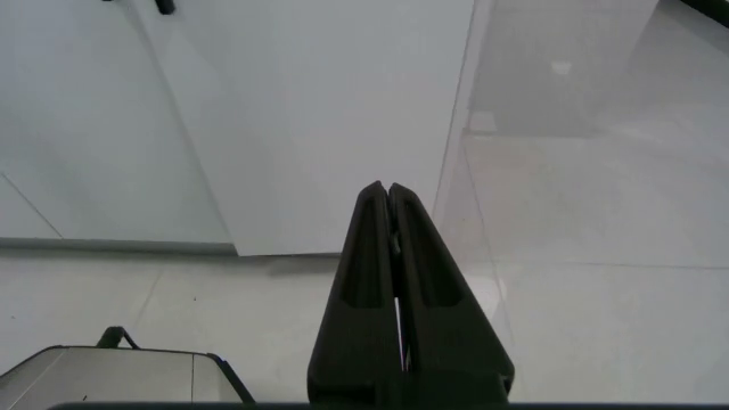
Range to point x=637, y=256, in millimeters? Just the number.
848
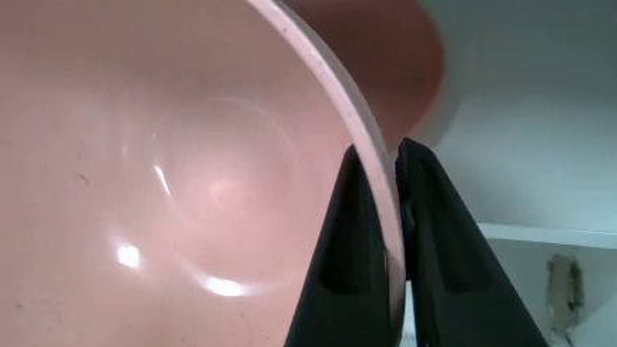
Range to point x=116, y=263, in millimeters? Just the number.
173
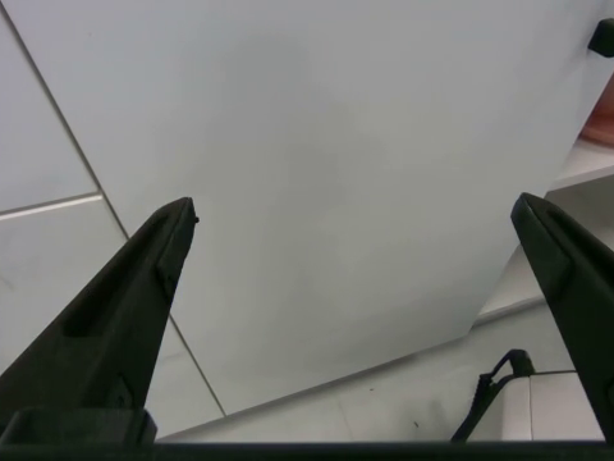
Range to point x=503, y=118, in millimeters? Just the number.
276
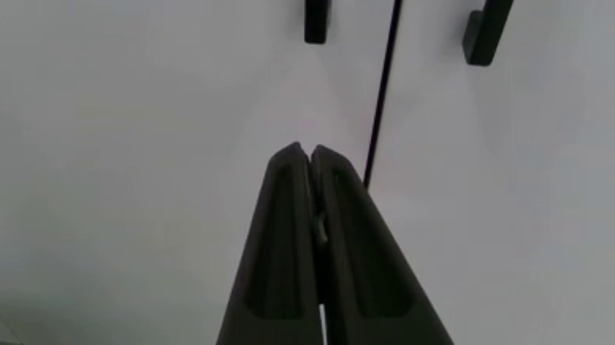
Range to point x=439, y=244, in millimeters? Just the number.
349
